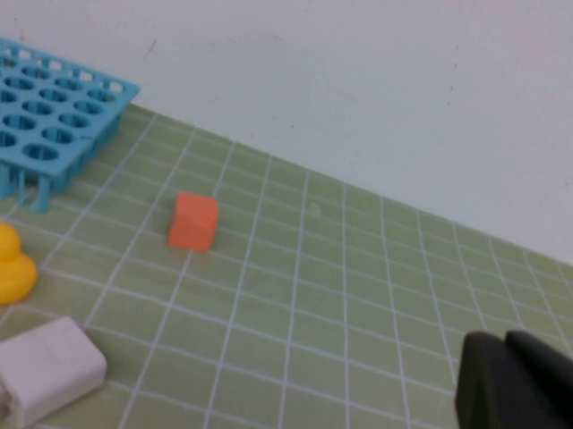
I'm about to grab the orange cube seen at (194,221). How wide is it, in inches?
1.5 inches
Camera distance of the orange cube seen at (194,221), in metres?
0.468 metres
